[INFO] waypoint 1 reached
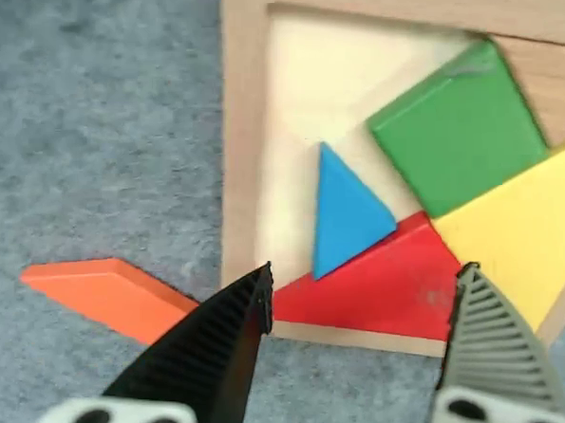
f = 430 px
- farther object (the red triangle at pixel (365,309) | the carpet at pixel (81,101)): the red triangle
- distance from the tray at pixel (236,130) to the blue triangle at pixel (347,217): 4 cm
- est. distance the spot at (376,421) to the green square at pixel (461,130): 15 cm
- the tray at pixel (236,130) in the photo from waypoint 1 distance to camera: 12 cm
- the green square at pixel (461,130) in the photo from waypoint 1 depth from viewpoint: 11 cm
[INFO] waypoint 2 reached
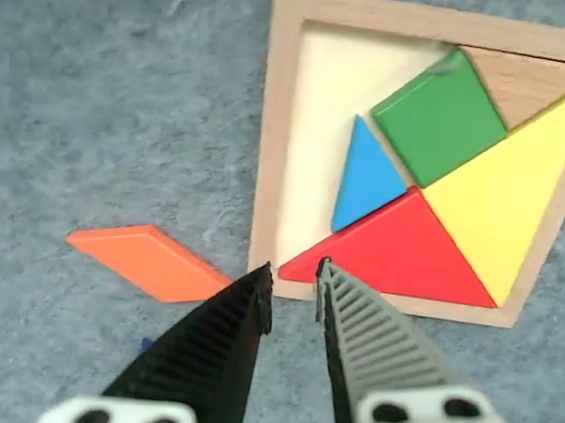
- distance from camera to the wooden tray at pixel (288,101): 16 cm
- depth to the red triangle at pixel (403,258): 18 cm
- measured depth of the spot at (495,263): 18 cm
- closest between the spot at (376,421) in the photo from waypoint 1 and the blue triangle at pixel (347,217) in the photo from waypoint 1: the blue triangle at pixel (347,217) in the photo from waypoint 1
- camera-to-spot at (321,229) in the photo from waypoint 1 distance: 13 cm
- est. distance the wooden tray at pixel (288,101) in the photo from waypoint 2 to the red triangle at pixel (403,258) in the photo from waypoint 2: 8 cm
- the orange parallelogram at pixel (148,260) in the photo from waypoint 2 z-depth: 18 cm
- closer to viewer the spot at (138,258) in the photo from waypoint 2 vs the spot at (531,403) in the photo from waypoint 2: the spot at (138,258) in the photo from waypoint 2
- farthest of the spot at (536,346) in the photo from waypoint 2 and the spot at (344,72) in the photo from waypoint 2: the spot at (536,346) in the photo from waypoint 2
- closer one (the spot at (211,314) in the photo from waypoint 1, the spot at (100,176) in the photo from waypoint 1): the spot at (211,314) in the photo from waypoint 1
